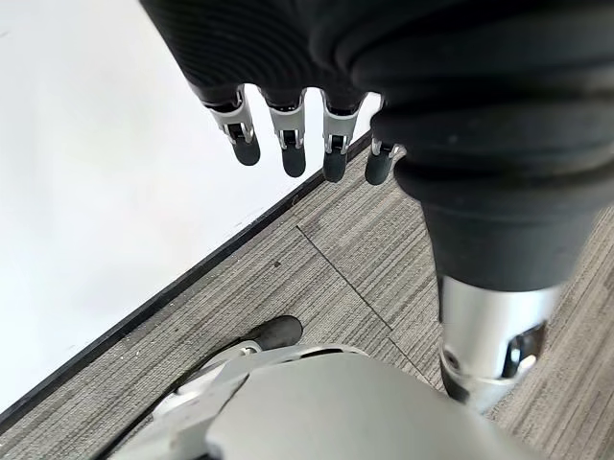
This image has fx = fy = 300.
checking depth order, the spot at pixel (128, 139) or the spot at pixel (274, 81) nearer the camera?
the spot at pixel (274, 81)

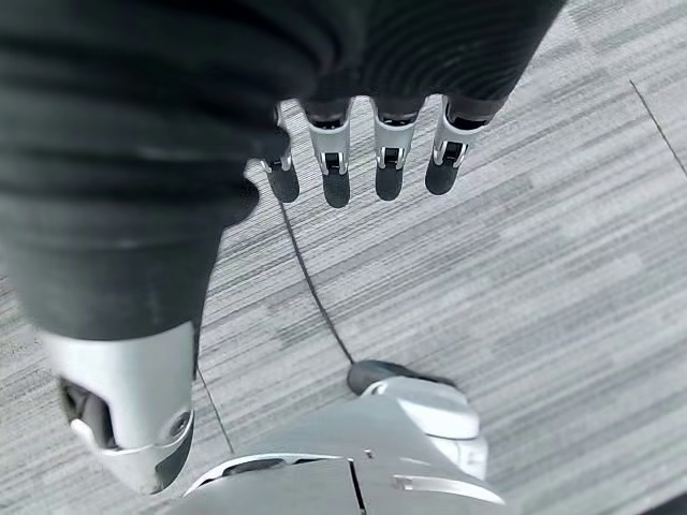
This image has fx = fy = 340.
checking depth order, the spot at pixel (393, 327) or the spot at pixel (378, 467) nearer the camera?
the spot at pixel (378, 467)

